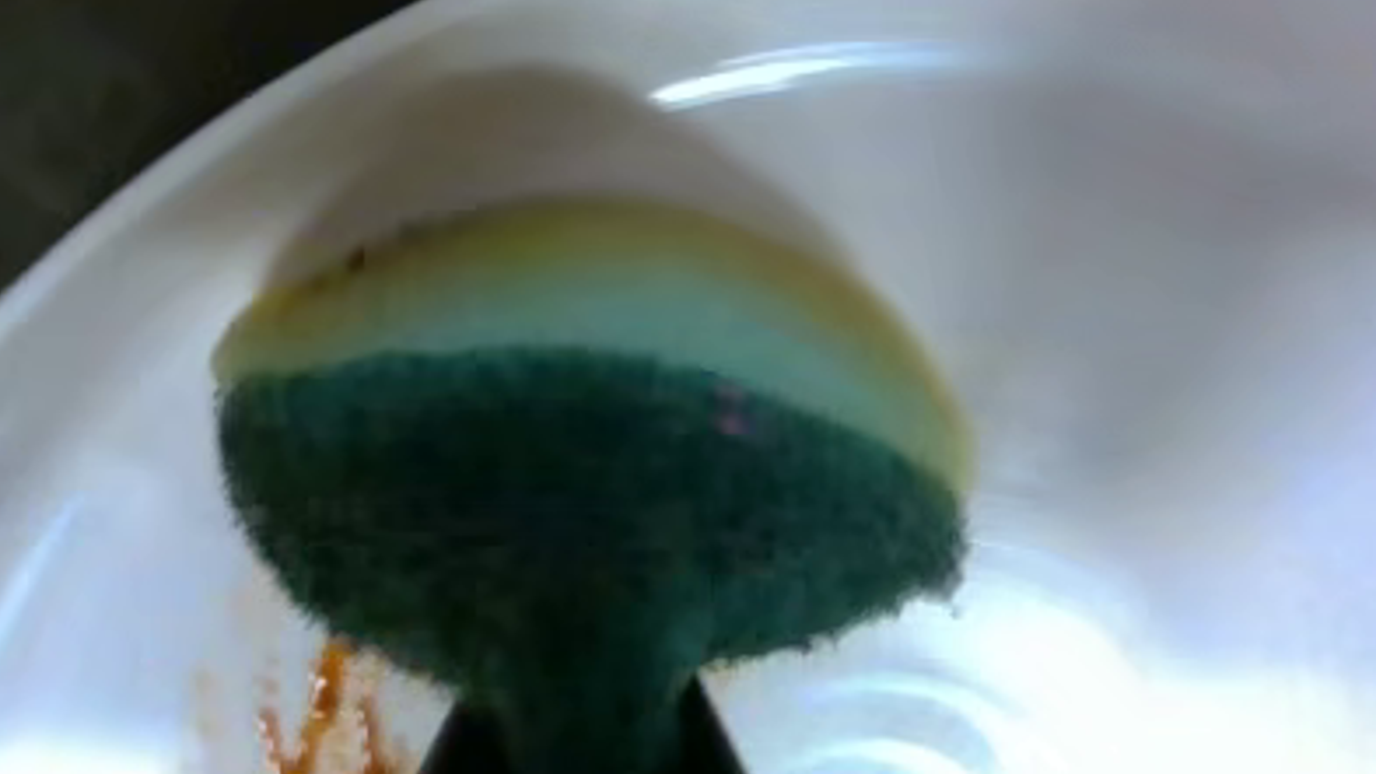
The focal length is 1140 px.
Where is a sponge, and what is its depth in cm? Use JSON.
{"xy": [600, 513], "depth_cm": 8.2}
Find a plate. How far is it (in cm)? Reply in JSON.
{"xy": [1262, 197], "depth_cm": 11.2}
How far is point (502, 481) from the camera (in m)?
0.083
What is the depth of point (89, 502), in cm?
9.9
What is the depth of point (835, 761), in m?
0.119
